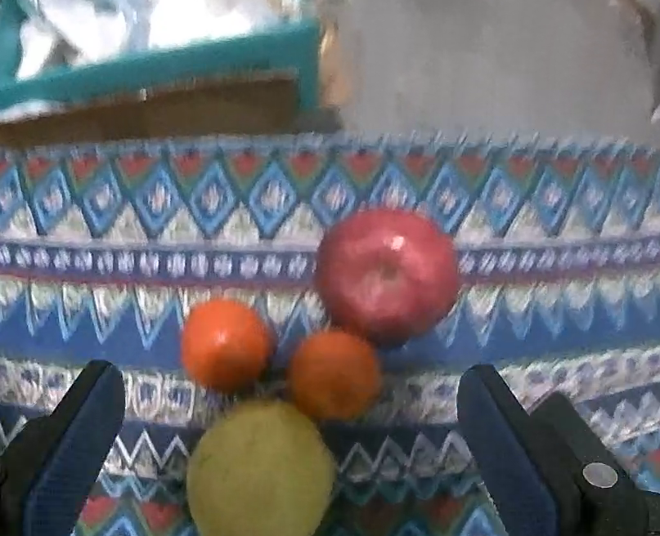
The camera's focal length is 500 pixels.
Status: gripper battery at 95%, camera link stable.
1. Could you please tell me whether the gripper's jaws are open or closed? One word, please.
Open
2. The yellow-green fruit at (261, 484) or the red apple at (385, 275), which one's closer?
The yellow-green fruit.
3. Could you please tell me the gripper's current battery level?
It is at 95%
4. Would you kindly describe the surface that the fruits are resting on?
A blue patterned cloth
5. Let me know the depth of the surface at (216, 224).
About 29.1cm.
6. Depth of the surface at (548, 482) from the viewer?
About 7.4cm.
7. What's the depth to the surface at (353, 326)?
About 24.3cm.
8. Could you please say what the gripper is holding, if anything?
Nothing at the moment
